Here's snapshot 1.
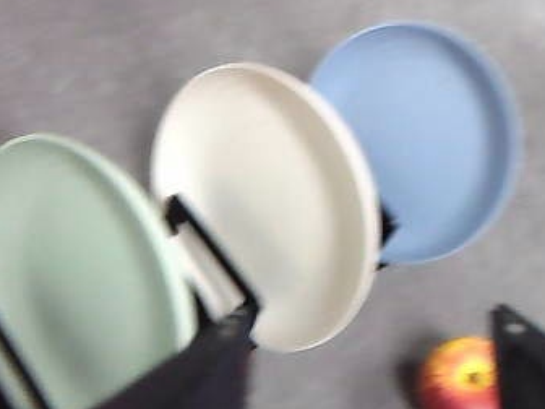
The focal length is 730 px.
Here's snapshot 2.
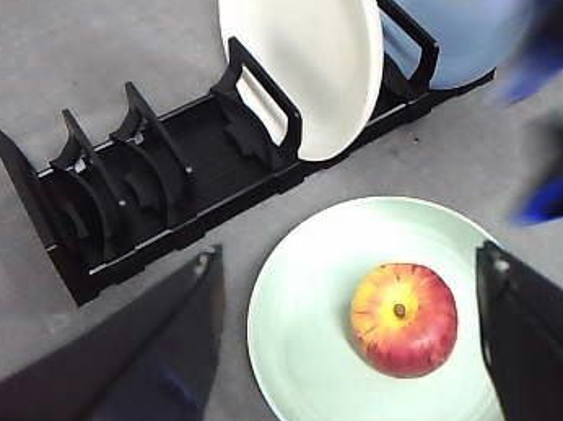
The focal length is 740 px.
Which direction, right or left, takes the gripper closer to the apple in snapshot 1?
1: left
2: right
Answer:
2
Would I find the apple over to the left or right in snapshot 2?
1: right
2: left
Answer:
1
